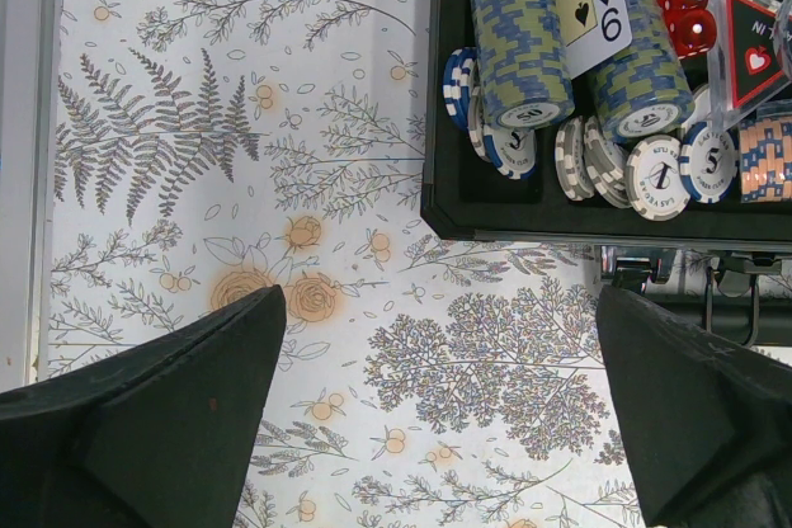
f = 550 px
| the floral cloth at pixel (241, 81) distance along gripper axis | 18.7 cm |
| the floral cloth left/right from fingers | Left by 12.0 cm |
